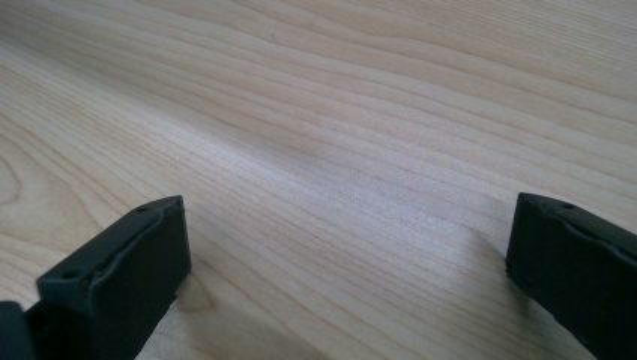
**Question:** Report the depth value at point <196, 230>.
**Answer:** approx. 0.102 m

**Question:** Tell me the distance from the camera to point <547, 336>.
**Answer:** approx. 0.078 m

**Question:** In this photo, does point <193, 236> lie less than 0.042 m from the point the shot was taken from? (yes/no)
**Answer:** no

**Question:** Please estimate how far point <547, 336> lies from point <193, 236>.
**Answer:** approx. 0.099 m

